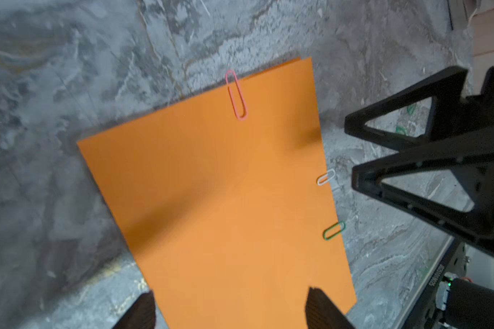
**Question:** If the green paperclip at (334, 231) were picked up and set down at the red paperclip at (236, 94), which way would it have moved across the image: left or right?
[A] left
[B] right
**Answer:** A

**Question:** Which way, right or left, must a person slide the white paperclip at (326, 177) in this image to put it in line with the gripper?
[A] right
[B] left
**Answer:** B

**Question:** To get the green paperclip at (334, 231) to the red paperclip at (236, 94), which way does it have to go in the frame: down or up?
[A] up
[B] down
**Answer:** A

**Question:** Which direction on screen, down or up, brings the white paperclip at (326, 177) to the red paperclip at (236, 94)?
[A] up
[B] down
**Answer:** A

